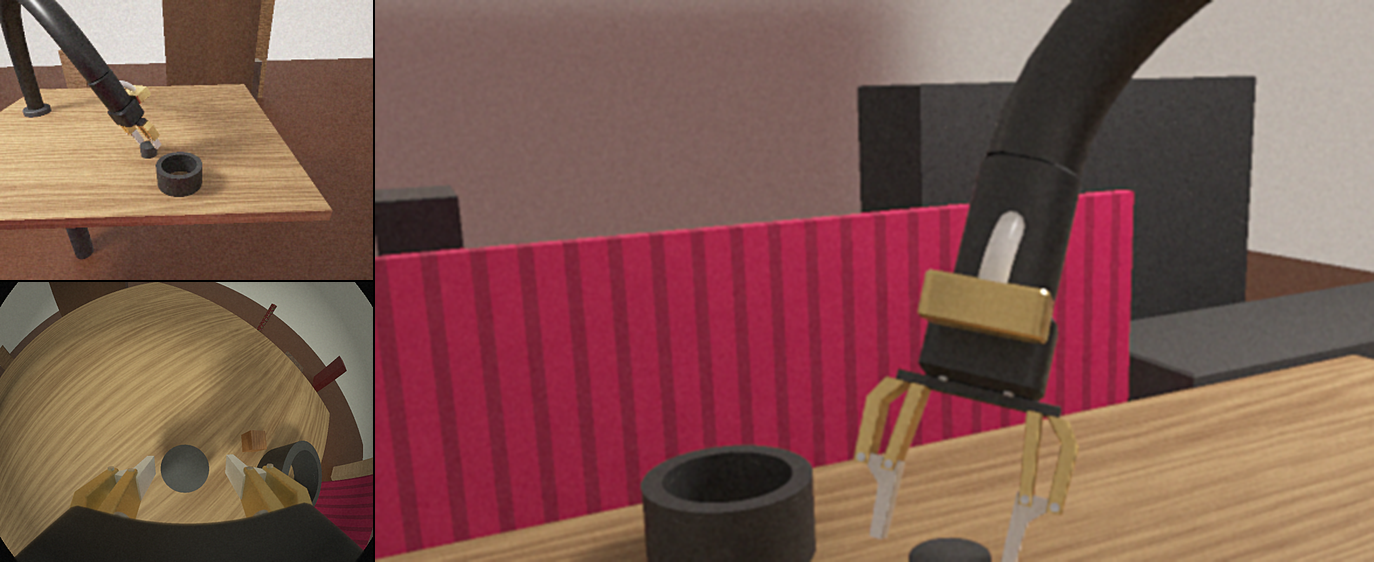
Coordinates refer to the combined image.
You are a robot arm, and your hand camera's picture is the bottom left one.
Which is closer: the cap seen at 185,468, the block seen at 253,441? The cap.
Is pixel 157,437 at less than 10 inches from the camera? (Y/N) Y
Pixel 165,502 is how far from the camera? Roughly 126 millimeters from the viewpoint.
